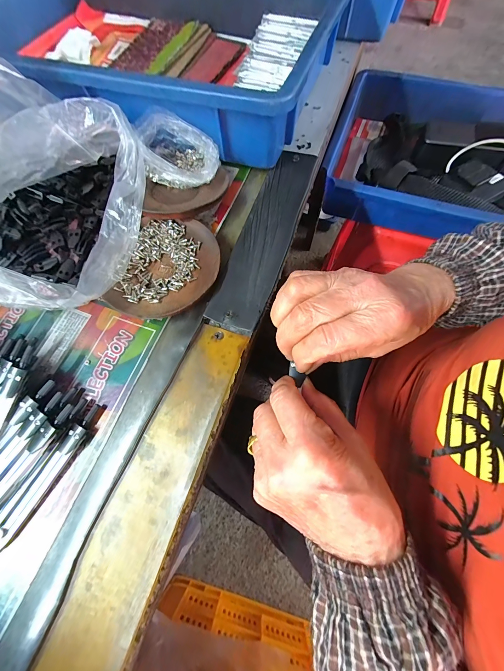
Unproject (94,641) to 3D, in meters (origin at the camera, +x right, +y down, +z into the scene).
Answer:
(-0.101, 0.196, 0.174)

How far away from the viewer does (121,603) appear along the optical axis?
0.180 meters

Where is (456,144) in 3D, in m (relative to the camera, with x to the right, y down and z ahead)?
(0.328, -0.307, 0.436)

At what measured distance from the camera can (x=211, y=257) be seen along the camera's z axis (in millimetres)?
260

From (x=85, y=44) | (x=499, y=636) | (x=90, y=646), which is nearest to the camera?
(x=499, y=636)

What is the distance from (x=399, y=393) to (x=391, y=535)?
15.3 cm

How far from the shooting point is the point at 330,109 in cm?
36.0

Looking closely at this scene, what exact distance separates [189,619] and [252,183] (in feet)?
2.725

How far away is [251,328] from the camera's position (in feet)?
0.788

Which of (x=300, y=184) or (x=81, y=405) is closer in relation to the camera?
(x=81, y=405)

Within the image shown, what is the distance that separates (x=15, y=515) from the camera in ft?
0.648

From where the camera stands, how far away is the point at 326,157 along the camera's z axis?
1.300ft

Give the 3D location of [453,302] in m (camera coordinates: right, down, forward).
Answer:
(0.156, -0.026, 0.211)

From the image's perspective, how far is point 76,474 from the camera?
0.209 m

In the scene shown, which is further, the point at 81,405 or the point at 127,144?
the point at 127,144

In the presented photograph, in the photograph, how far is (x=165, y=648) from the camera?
401 millimetres

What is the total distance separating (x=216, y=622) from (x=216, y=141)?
2.824ft

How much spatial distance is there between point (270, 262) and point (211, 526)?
77.7cm

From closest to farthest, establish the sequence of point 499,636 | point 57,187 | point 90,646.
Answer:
point 499,636
point 90,646
point 57,187

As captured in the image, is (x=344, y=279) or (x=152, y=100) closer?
(x=344, y=279)

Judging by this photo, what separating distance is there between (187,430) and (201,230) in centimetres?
18.8

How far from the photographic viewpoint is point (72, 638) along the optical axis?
0.571 ft

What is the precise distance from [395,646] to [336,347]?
0.496 feet
